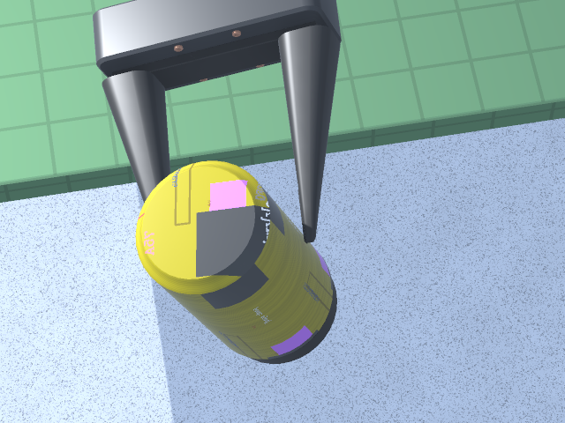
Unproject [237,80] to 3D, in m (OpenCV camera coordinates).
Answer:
(-0.033, -0.098, 1.546)

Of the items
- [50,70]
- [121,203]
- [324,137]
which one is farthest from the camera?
[121,203]

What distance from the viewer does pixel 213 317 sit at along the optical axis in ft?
3.509

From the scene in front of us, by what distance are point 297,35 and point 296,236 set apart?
11.7cm

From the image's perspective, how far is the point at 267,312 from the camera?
107.4 cm

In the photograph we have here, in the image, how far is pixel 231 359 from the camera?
2224 mm

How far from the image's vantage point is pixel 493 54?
5.103 feet

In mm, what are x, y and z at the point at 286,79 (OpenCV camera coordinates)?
(2, -71, 1121)

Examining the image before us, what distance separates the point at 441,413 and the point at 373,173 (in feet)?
0.981

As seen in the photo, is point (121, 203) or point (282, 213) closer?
point (282, 213)

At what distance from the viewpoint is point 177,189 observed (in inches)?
41.49

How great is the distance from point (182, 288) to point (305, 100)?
139 mm

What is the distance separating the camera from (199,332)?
2.239 meters

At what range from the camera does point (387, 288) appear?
2.263 metres

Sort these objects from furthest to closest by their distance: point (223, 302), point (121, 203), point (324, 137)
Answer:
1. point (121, 203)
2. point (324, 137)
3. point (223, 302)

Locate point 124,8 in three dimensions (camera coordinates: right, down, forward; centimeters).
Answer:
(-8.8, -11.3, 115.4)

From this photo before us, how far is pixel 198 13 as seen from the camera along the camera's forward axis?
3.732ft

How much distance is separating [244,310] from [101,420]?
3.789 ft

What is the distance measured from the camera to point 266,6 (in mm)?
1126

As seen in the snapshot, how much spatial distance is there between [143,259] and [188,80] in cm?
15.3

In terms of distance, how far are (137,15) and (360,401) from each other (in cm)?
110.8

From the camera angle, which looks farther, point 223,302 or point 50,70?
point 50,70

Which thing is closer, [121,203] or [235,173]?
[235,173]
